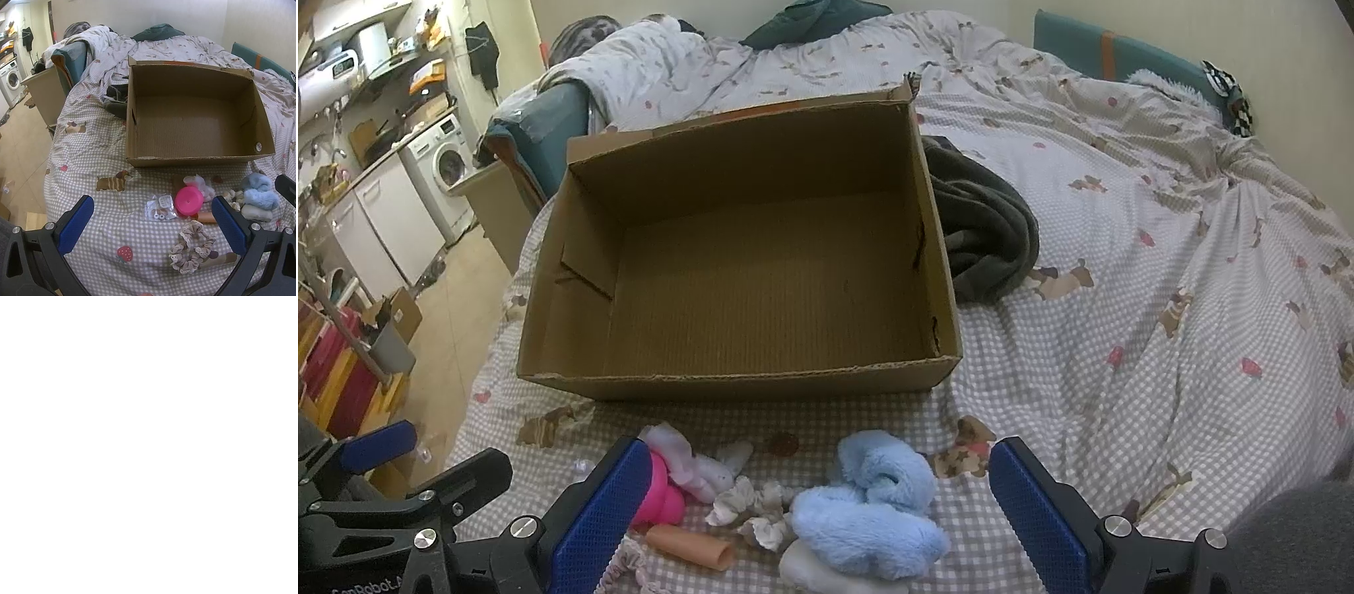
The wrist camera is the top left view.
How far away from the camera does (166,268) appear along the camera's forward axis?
0.144 m

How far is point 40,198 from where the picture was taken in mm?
710

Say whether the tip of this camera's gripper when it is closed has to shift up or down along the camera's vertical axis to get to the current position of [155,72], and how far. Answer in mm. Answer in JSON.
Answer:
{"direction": "up", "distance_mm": 193}

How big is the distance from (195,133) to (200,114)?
0.174 feet

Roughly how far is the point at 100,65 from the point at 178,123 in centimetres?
49.1

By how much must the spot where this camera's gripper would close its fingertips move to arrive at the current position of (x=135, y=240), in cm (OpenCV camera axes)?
(-2.3, 8.9, 3.8)

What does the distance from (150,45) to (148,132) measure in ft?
3.850

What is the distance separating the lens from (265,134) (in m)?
0.216

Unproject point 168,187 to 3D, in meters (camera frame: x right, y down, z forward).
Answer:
(0.038, 0.072, 0.246)

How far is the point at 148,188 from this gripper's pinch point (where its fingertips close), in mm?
118

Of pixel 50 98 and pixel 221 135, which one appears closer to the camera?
pixel 221 135

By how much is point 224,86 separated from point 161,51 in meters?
0.933

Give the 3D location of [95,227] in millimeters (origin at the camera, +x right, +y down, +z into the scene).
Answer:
(-82, 121, 180)

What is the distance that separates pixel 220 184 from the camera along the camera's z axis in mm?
248

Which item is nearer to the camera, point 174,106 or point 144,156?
point 144,156

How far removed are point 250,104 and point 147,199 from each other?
1.030 feet

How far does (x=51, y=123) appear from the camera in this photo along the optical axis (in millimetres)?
863

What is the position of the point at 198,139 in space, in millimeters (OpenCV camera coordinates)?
(112, -19, 299)

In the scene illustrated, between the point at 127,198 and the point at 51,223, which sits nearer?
the point at 51,223

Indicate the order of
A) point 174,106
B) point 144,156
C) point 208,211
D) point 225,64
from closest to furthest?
point 208,211, point 144,156, point 174,106, point 225,64

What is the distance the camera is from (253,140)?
26.1cm

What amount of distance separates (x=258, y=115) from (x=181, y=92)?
0.192m

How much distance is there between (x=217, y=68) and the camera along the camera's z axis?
375mm

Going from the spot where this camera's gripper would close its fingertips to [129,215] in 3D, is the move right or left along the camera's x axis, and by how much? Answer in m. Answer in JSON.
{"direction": "left", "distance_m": 0.033}

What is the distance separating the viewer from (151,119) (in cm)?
31.5

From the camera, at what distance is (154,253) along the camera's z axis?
6.09 inches

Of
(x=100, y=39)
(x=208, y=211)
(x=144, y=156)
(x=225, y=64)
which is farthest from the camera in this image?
(x=225, y=64)
